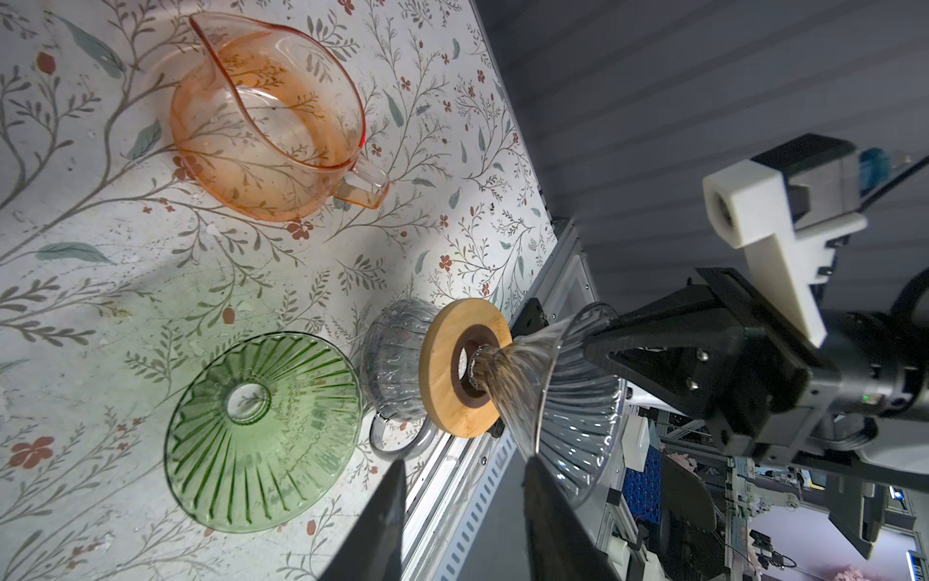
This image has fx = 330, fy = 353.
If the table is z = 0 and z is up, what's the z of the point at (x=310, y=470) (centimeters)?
6.4 cm
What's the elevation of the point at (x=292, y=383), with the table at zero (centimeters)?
3.2 cm
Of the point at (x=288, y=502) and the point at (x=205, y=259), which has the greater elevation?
The point at (x=288, y=502)
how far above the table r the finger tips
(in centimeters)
20.8 cm
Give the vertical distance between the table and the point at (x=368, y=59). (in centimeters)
0.0 cm
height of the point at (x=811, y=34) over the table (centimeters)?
32.2 cm
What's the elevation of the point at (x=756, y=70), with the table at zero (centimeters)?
27.7 cm
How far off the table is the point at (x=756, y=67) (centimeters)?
27.7 cm
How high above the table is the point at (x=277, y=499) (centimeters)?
6.8 cm
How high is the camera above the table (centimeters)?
27.5 cm
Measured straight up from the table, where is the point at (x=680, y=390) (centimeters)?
23.2 cm
